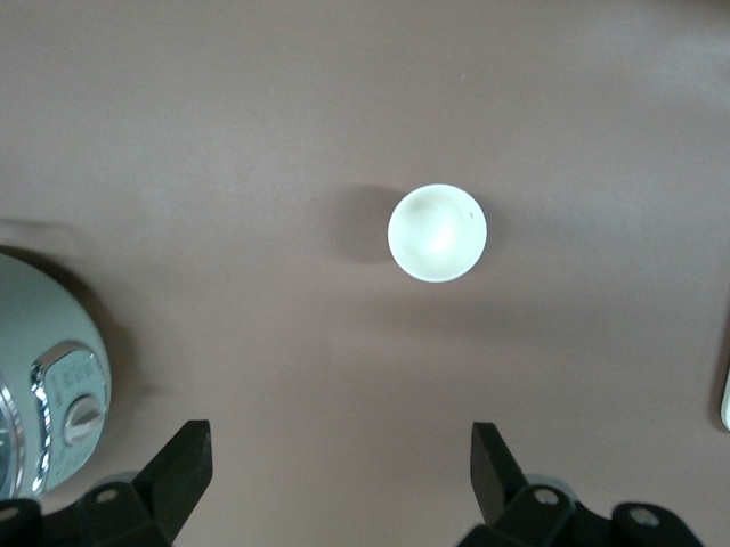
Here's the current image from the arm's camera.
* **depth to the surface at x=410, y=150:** 16 inches
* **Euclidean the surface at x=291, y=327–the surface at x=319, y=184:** 6 inches
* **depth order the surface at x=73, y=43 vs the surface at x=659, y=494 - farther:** the surface at x=659, y=494
